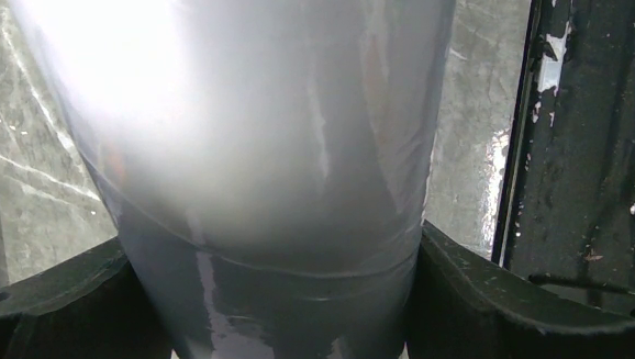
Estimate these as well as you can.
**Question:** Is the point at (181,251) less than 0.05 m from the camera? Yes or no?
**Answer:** no

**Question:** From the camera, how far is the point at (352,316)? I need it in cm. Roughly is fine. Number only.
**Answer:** 9

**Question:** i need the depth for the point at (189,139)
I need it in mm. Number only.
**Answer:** 60

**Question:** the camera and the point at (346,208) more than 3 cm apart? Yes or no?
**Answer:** yes

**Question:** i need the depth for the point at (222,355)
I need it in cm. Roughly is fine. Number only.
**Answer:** 9

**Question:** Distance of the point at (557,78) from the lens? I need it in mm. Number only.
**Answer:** 252

